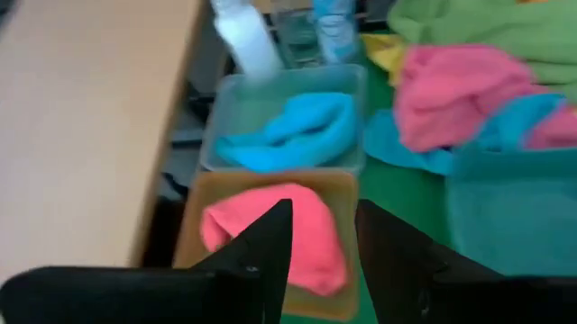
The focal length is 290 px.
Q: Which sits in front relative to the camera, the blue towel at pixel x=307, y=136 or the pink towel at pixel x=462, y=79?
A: the pink towel
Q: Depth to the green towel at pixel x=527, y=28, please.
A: 385 mm
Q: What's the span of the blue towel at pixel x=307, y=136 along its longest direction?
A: 236 mm
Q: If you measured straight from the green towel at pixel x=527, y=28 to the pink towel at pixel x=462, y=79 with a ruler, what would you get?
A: 116 mm
